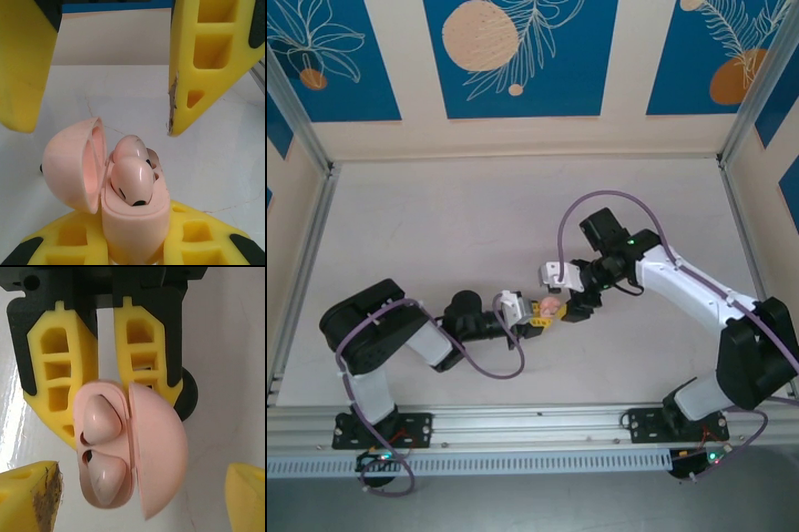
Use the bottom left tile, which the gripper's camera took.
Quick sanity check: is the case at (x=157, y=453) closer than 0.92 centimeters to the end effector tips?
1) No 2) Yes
1
